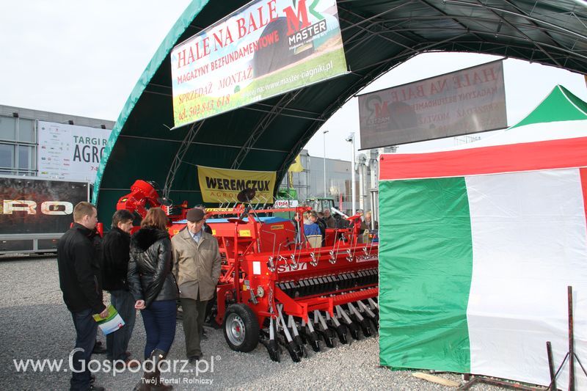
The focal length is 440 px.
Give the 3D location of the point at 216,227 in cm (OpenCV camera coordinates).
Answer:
(-111, 45, 626)

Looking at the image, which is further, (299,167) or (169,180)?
(299,167)

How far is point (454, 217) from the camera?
440 cm

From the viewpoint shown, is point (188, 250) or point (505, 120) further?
point (505, 120)

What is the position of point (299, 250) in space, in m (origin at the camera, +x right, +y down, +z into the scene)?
(0.07, 0.74, 5.91)

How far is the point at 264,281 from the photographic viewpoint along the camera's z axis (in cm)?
513

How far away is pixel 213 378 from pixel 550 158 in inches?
147

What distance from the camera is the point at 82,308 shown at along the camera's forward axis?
3672 mm

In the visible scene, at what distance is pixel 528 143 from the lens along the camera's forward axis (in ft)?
12.9

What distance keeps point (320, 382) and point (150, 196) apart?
19.7 ft

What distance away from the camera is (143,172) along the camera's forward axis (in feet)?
42.1

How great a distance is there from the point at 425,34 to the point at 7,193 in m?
13.5

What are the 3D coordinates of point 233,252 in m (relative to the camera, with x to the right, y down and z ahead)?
(-0.85, 0.81, 6.22)

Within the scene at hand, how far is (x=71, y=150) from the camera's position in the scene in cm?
1755

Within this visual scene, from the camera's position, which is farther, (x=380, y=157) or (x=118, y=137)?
(x=118, y=137)

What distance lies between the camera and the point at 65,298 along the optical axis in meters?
3.69

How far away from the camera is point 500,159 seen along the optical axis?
13.4ft

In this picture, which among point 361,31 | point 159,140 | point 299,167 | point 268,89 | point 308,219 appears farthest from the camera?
point 299,167

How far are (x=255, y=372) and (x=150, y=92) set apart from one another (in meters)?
8.17

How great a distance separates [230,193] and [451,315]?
35.0ft

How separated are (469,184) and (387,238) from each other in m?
1.01

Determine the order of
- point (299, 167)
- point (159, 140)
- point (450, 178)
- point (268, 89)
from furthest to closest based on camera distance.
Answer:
1. point (299, 167)
2. point (159, 140)
3. point (268, 89)
4. point (450, 178)

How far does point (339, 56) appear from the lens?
18.8ft
